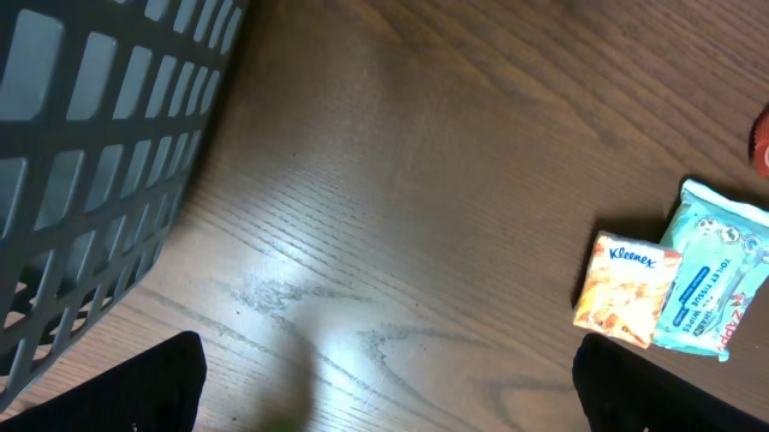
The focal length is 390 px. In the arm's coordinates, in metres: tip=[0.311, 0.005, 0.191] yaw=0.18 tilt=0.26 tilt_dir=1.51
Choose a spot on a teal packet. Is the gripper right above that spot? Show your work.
Teal packet: pixel (716, 233)
Where the gripper would land: (369, 207)
Offset right in the picture: about 0.254 m
Offset up in the picture: about -0.014 m
Picture right, in the arm's axes = (cos(yaw), sin(yaw)) = (cos(0.18), sin(0.18)) = (0.984, 0.179)
Picture up, in the arm's axes = (-sin(yaw), cos(yaw)) = (-0.179, 0.984)
Move = offset right * picture right + offset up * picture up = 0.254 * (0.984, 0.179) + (-0.014) * (-0.179, 0.984) = (0.252, 0.032) m
New position = tip + move = (0.311, 0.005) + (0.252, 0.032) = (0.563, 0.037) m
Length of the move = sqrt(0.252^2 + 0.032^2) = 0.254 m
Lined up (within 0.02 m)? 0.254 >= 0.02, so no
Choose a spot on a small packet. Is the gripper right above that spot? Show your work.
Small packet: pixel (633, 265)
Where the gripper would land: (369, 207)
Offset right in the picture: about 0.191 m
Offset up in the picture: about -0.037 m
Picture right, in the arm's axes = (cos(yaw), sin(yaw)) = (cos(0.18), sin(0.18)) = (0.984, 0.179)
Picture up, in the arm's axes = (-sin(yaw), cos(yaw)) = (-0.179, 0.984)
Move = offset right * picture right + offset up * picture up = 0.191 * (0.984, 0.179) + (-0.037) * (-0.179, 0.984) = (0.195, -0.002) m
New position = tip + move = (0.311, 0.005) + (0.195, -0.002) = (0.506, 0.003) m
Length of the move = sqrt(0.195^2 + (-0.002)^2) = 0.195 m
Lined up (within 0.02 m)? 0.195 >= 0.02, so no
